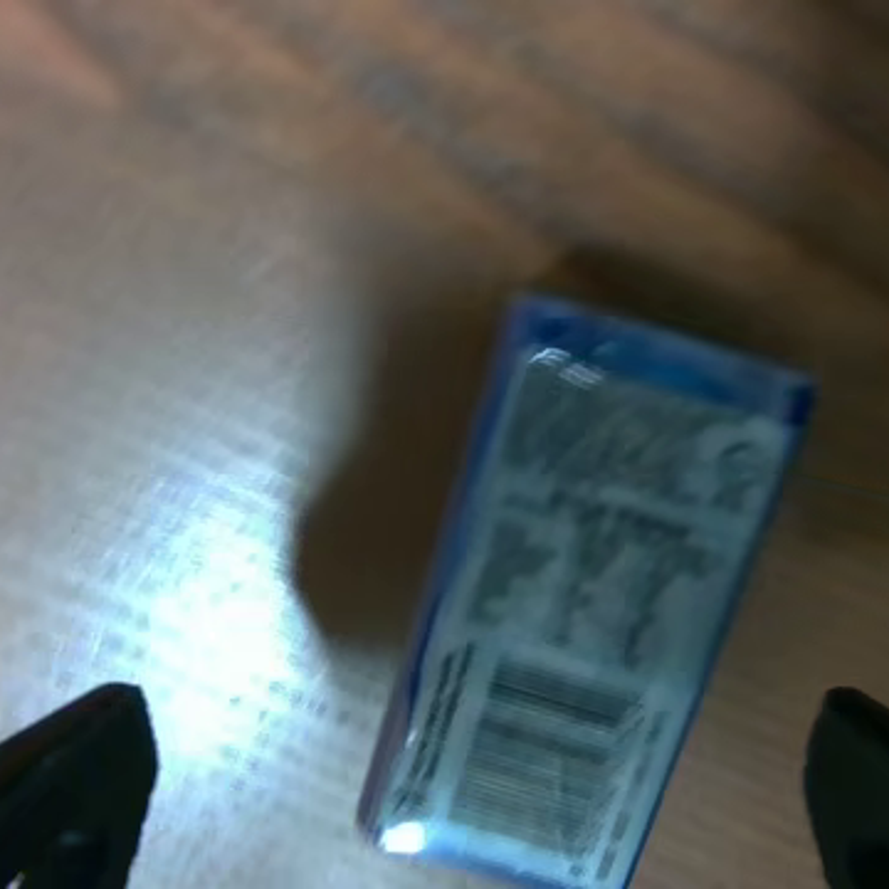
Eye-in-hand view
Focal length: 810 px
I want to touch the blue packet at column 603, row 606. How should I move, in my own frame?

right: 17 mm, up: 10 mm and forward: 11 mm

